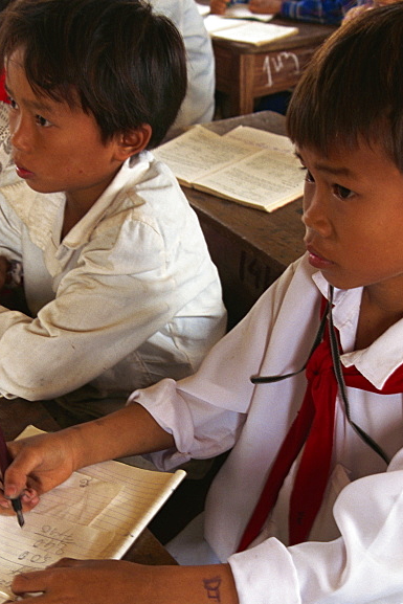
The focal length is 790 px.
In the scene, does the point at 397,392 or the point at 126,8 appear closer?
the point at 397,392

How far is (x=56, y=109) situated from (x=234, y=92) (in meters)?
1.91

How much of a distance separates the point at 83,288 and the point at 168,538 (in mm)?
393

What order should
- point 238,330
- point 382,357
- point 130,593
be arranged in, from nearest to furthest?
point 130,593
point 382,357
point 238,330

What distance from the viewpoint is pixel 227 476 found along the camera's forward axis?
1.06m

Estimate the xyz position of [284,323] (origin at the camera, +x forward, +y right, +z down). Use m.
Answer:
(0.99, 0.10, 0.03)

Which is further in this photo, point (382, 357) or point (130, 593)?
point (382, 357)

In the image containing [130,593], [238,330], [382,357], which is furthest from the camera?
[238,330]

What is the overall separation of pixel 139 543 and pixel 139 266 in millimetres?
461

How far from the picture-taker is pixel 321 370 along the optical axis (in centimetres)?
92

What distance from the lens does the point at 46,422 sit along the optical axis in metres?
0.99

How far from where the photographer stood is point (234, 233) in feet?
4.79

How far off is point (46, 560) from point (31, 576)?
46 mm

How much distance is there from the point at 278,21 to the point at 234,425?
2695 mm

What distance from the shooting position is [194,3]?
2868 millimetres

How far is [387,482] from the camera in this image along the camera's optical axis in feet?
2.41

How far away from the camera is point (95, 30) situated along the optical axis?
3.72ft

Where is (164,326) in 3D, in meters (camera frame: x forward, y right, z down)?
(1.28, -0.06, 0.04)

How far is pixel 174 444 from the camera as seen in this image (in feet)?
3.48

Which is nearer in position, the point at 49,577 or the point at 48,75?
the point at 49,577

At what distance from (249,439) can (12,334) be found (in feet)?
1.19

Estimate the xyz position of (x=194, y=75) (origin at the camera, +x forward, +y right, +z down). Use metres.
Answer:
(2.78, -0.02, -0.77)

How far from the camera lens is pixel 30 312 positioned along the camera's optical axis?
1463 millimetres
